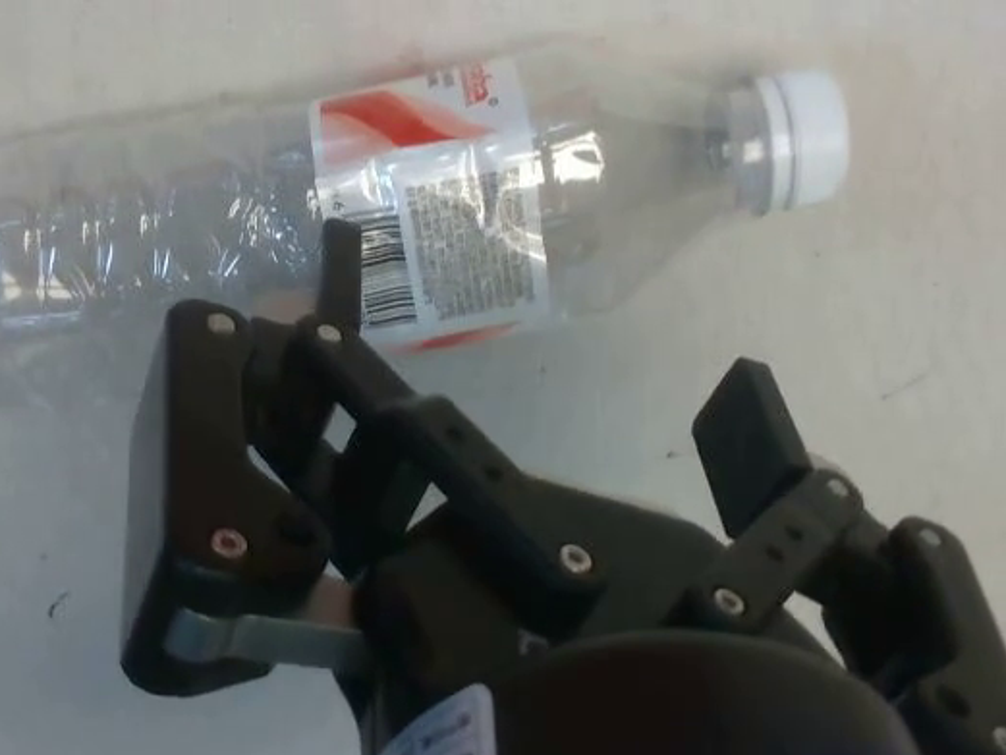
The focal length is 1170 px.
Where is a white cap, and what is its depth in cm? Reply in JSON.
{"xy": [806, 107], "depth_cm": 27.0}
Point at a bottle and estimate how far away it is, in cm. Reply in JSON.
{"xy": [518, 188], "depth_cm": 25.8}
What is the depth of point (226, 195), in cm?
26.6
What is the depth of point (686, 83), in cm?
30.7
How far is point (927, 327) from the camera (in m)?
0.36
